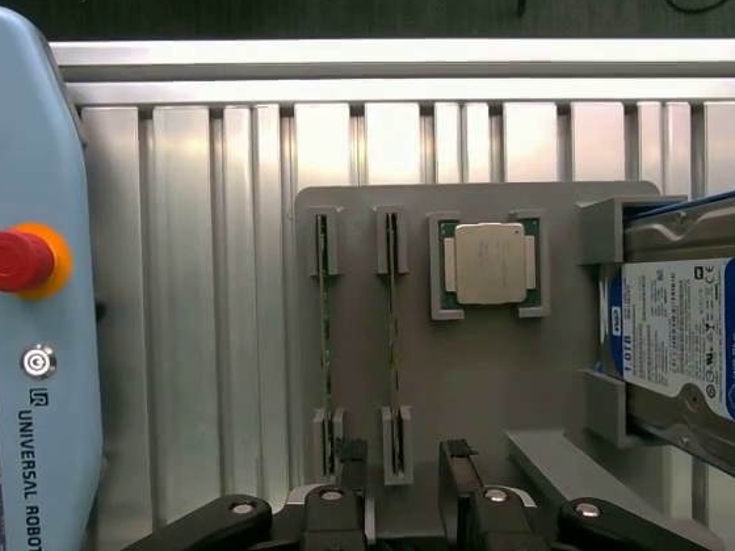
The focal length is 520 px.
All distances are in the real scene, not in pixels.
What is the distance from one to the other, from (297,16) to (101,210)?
1.009 metres

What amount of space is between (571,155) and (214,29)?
1.068 m

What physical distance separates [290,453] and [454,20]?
1.121m

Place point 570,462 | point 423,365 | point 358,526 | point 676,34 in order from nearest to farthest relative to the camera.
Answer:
1. point 358,526
2. point 570,462
3. point 423,365
4. point 676,34

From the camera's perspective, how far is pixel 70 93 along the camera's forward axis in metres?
0.295

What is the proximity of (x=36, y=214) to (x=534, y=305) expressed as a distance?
25.7 cm

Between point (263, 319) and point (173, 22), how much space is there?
1.086 metres

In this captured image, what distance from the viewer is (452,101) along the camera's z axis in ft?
0.982

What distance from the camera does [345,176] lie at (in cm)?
29.6

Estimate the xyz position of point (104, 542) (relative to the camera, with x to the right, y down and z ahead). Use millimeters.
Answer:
(-151, 153, 292)

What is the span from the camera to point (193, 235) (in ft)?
0.970

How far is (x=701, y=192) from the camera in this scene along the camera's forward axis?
301 mm

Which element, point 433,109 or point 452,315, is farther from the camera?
point 433,109

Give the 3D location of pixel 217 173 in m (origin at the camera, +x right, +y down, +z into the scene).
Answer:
(-0.085, -0.058, 0.299)

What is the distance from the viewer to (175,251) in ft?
0.968

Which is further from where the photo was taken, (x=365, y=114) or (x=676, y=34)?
(x=676, y=34)

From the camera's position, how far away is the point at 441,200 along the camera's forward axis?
29.0 centimetres

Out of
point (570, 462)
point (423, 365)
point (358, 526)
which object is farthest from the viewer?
point (423, 365)

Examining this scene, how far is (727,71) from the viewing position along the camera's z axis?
11.96 inches

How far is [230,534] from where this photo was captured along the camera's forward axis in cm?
9.1

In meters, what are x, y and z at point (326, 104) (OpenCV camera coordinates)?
(-0.023, -0.097, 0.298)

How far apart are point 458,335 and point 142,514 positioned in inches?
8.17

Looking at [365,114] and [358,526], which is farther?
[365,114]
